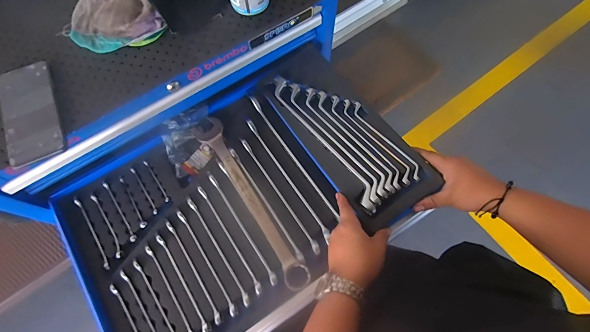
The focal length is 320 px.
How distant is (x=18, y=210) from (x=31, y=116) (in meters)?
0.178

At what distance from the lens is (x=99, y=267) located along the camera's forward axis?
0.544 meters

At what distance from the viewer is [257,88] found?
0.643 metres

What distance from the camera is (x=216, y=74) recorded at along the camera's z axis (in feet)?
1.805

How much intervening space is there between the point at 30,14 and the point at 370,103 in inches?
50.73

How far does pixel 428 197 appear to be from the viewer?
0.510m

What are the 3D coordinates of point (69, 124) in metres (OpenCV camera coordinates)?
(-0.328, -0.061, 0.464)

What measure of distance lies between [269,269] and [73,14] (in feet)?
1.751

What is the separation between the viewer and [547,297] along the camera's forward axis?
0.443 meters

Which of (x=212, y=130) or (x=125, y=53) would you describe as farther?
(x=212, y=130)

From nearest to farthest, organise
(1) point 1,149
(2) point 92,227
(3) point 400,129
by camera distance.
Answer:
(1) point 1,149
(2) point 92,227
(3) point 400,129

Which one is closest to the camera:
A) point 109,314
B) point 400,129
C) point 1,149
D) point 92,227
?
point 1,149

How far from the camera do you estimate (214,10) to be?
0.533m

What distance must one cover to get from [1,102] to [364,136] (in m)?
0.566

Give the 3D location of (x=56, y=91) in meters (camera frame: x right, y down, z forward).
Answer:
(-0.356, -0.111, 0.475)

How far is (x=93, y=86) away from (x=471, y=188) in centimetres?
59.0

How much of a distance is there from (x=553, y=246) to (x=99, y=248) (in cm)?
69.9

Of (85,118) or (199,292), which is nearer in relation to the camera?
(85,118)

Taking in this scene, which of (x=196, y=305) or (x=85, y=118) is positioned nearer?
(x=85, y=118)

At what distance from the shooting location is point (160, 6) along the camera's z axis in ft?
1.636

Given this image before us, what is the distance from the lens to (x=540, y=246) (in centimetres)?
44.3

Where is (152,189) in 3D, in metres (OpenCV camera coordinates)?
(-0.265, 0.044, 0.595)

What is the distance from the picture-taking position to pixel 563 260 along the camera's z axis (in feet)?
1.383
